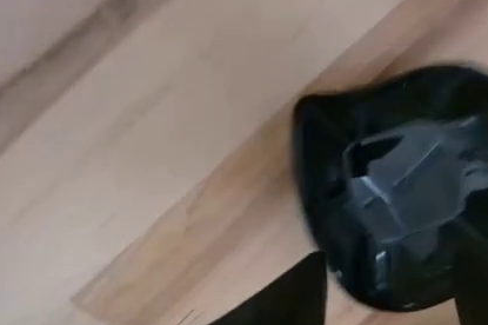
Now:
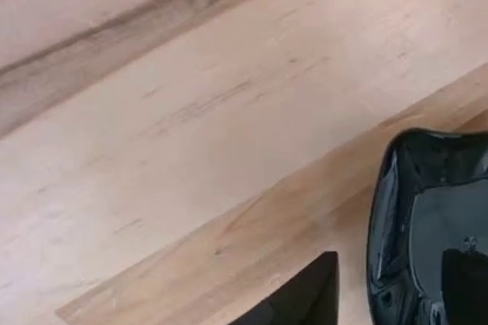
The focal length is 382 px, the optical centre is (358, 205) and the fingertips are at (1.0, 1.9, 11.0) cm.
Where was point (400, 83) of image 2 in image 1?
[307, 54]
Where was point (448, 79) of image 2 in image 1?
[350, 41]
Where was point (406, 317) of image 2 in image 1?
[355, 250]
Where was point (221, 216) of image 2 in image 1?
[181, 199]
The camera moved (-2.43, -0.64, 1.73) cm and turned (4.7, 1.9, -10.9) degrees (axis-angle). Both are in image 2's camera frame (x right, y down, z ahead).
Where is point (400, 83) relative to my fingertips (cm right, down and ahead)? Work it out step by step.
In image 1: (307, 54)
Lens distortion: small
Without the rotation = (307, 54) rotated by (-4.7, -1.9, 10.9) degrees = (322, 81)
Disparity in x = 322 − 400 = -78 px
Pixels from centre = 322 − 358 = -36 px
Depth = (focal length × move right − pixels from centre × move ahead) / disparity = (382 × (-2.43) − (-36) × 1.73) / (-78) = (-928.26 − (-62.28)) / (-78) = -865.98 / (-78) = 11.1 cm
Right of the camera = (x − centre x) × depth / focal length = (400 − 358) × 11.1 / 382 = 1.2 cm
Down from the camera = (y − centre y) × depth / focal length = (83 − 205) × 11.1 / 382 = -3.5 cm
From the fingertips = (right, down, depth) − fingertips = (1.2, -3.5, 11.1) − (1.0, 1.9, 11.0) = (0.2, -5.4, 0.1) cm
Between the fingers? no
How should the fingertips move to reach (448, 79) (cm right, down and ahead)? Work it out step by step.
In image 1: (350, 41)
Lens distortion: small
Without the rotation = (350, 41) rotated by (-4.7, -1.9, 10.9) degrees = (365, 77)
Disparity in x = 365 − 448 = -83 px
Pixels from centre = 365 − 358 = 7 px
Depth = (focal length × move right − pixels from centre × move ahead) / disparity = (382 × (-2.43) − 7 × 1.73) / (-83) = (-928.26 − 12.11) / (-83) = -940.37 / (-83) = 11.3 cm
Right of the camera = (x − centre x) × depth / focal length = (448 − 358) × 11.3 / 382 = 2.7 cm
Down from the camera = (y − centre y) × depth / focal length = (79 − 205) × 11.3 / 382 = -3.7 cm
From the fingertips = (right, down, depth) − fingertips = (2.7, -3.7, 11.3) − (1.0, 1.9, 11.0) = (1.7, -5.6, 0.3) cm
Between the fingers? no
